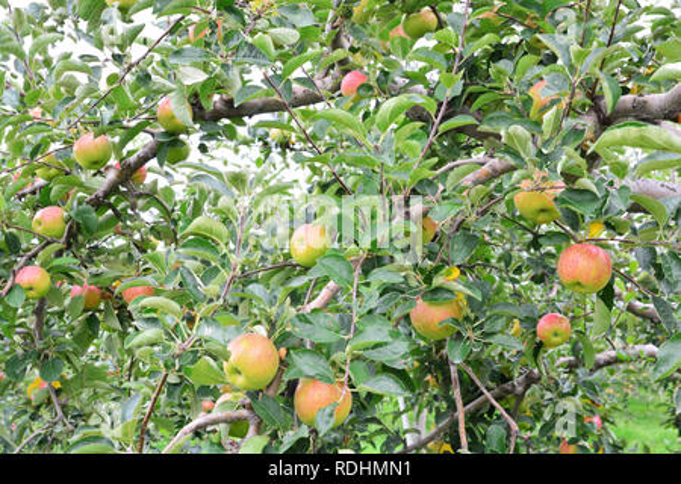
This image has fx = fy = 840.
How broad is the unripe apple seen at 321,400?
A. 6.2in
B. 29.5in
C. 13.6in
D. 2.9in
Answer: D.
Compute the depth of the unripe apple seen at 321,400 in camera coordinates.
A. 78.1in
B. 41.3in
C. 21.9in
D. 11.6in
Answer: B.
